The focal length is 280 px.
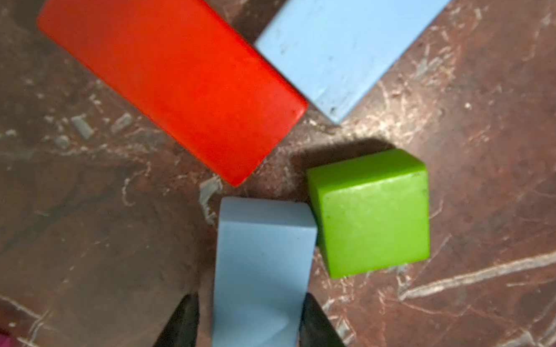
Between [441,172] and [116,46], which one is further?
[441,172]

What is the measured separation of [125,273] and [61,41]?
0.075m

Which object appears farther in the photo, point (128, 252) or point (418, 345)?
point (418, 345)

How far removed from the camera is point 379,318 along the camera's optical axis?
0.398ft

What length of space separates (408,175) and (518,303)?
87 millimetres

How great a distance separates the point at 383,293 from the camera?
11.7 cm

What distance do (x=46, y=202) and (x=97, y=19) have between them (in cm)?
6.2

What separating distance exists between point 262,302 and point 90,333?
0.242 feet

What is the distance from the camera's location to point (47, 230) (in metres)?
0.090

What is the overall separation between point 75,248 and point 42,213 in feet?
0.051

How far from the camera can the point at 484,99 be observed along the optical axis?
0.093 meters

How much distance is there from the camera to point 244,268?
0.086 m

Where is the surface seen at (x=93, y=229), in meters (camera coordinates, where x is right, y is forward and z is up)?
(-0.064, 0.092, -0.018)

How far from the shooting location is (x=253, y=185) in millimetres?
93

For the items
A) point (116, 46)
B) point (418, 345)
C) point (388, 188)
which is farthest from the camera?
point (418, 345)

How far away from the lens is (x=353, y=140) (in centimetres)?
9.2

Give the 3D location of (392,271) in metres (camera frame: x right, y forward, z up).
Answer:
(0.042, 0.113, -0.033)

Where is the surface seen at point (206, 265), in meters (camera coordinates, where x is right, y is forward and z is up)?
(-0.027, 0.102, -0.031)

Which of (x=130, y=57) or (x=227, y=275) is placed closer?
(x=130, y=57)

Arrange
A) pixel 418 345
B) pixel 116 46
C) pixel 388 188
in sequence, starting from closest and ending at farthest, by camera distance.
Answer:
pixel 116 46
pixel 388 188
pixel 418 345

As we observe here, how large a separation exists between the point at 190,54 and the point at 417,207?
7.3 cm

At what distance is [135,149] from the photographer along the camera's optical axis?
3.29 inches

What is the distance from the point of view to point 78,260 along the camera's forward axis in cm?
9.5
